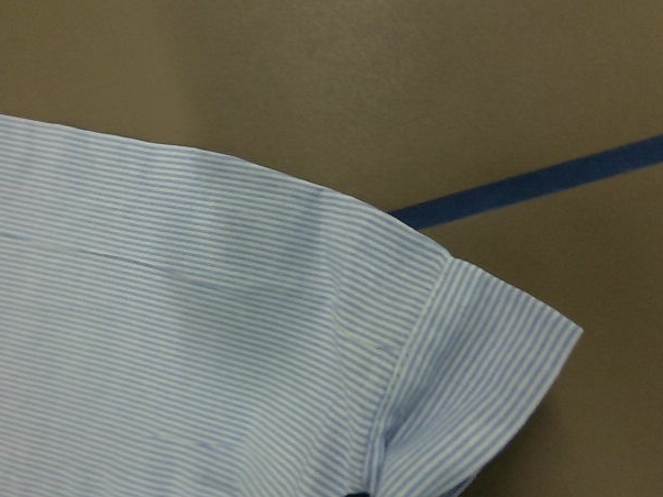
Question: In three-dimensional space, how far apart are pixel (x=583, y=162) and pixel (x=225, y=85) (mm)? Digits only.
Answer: 143

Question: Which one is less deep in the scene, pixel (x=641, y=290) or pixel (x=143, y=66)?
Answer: pixel (x=641, y=290)

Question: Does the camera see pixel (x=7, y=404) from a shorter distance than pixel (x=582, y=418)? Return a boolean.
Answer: false

